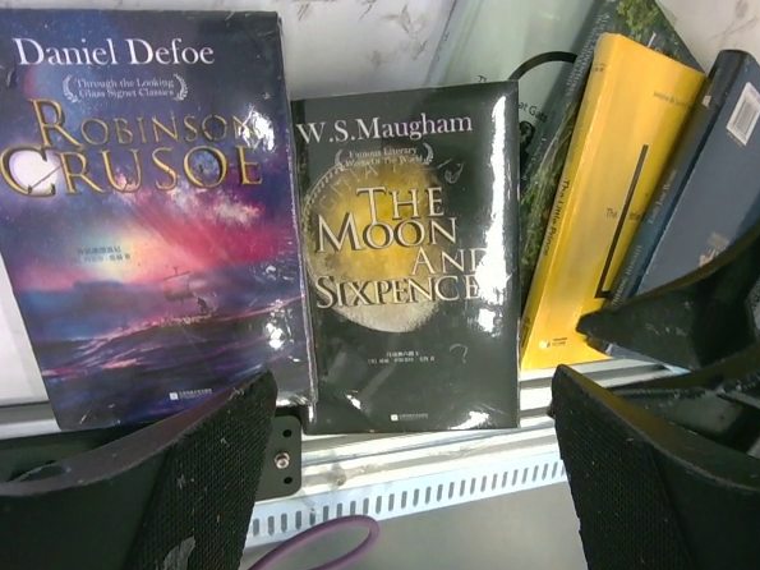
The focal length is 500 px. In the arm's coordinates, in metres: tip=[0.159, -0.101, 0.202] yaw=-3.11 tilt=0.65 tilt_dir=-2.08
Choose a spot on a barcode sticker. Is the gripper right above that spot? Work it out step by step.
Barcode sticker: at (742, 122)
Spot straight below the gripper: (312, 254)
Gap right in the image ≈ 0.297 m
Gap up in the image ≈ 0.076 m
Image right, in the arm's axes = (cos(yaw), sin(yaw)) = (cos(-3.11), sin(-3.11)) = (-1.000, -0.032)
Image up, in the arm's axes = (-sin(yaw), cos(yaw)) = (0.032, -1.000)
Move = gap right × image right + gap up × image up = 0.297 × (-1.000, -0.032) + 0.076 × (0.032, -1.000) = (-0.295, -0.086) m
Goal = tip + move = (0.159, -0.101) + (-0.295, -0.086) = (-0.136, -0.187) m
Length of the move = √((-0.295)² + (-0.086)²) = 0.307 m
Lined up (within 0.02 m)? 0.307 ≥ 0.02, so no
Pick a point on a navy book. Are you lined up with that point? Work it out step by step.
Navy book: at (151, 248)
Spot straight below the gripper: (312, 254)
Gap right in the image ≈ -0.086 m
Gap up in the image ≈ 0.011 m
Image right, in the arm's axes = (cos(yaw), sin(yaw)) = (cos(-3.11), sin(-3.11)) = (-1.000, -0.032)
Image up, in the arm's axes = (-sin(yaw), cos(yaw)) = (0.032, -1.000)
Move = gap right × image right + gap up × image up = -0.086 × (-1.000, -0.032) + 0.011 × (0.032, -1.000) = (0.086, -0.008) m
Goal = tip + move = (0.159, -0.101) + (0.086, -0.008) = (0.245, -0.109) m
Length of the move = √(0.086² + (-0.008)²) = 0.086 m
Lined up (within 0.02 m)? 0.086 ≥ 0.02, so no
